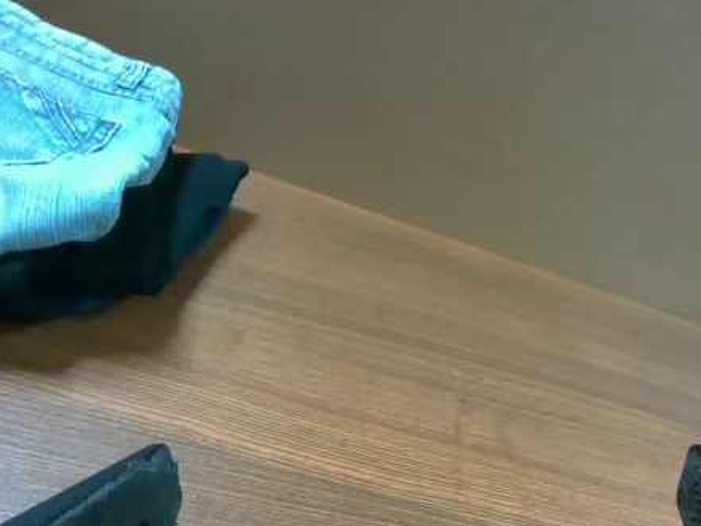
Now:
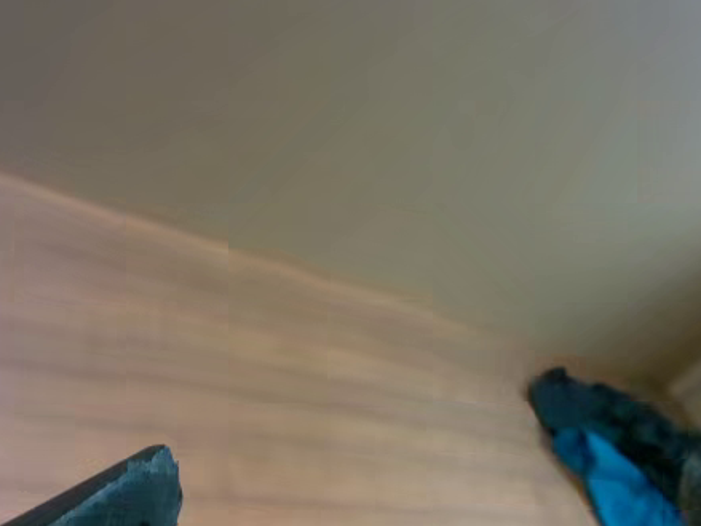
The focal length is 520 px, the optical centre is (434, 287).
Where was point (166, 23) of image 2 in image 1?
[443, 40]
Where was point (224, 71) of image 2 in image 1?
[489, 77]
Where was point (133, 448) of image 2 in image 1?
[429, 401]
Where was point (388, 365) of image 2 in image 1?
[654, 364]
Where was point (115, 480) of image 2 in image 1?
on the gripper
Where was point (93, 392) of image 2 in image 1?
[393, 351]
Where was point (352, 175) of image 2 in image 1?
[606, 168]
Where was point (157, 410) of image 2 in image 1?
[444, 373]
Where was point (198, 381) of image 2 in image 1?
[476, 354]
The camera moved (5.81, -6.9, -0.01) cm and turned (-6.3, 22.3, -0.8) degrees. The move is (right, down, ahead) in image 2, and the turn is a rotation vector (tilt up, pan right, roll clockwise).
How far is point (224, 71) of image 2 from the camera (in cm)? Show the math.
Same point in image 1: (489, 77)
Lens distortion: small
Corrected for the turn = (489, 77) rotated by (6.3, -22.3, 0.8) degrees = (283, -3)
Shift in y = -3 - 71 = -74 px
Pixels from centre = -3 - 287 = -290 px
Depth = (focal length × move down - pixels from centre × move ahead) / shift = (520 × (-6.9) - (-290) × (-0.01)) / (-74) = (-3588 - 2.9) / (-74) = -3590.9 / (-74) = 48.5 cm
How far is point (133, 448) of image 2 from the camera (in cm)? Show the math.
Same point in image 1: (429, 401)
Lens distortion: small
Corrected for the turn = (429, 401) rotated by (6.3, -22.3, 0.8) degrees = (215, 347)
Shift in y = 347 - 448 = -101 px
Pixels from centre = 347 - 287 = 60 px
Depth = (focal length × move down - pixels from centre × move ahead) / shift = (520 × (-6.9) - 60 × (-0.01)) / (-101) = (-3588 - (-0.6)) / (-101) = -3587.4 / (-101) = 35.5 cm
